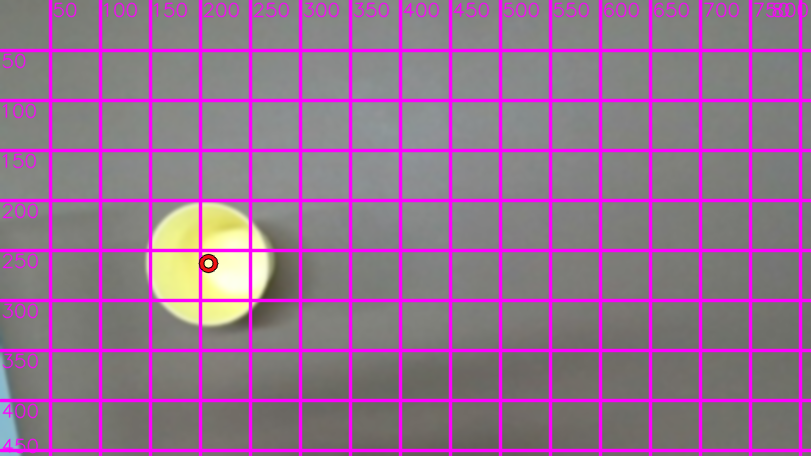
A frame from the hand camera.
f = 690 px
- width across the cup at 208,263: 8.6 centimeters
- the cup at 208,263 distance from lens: 50.7 centimeters
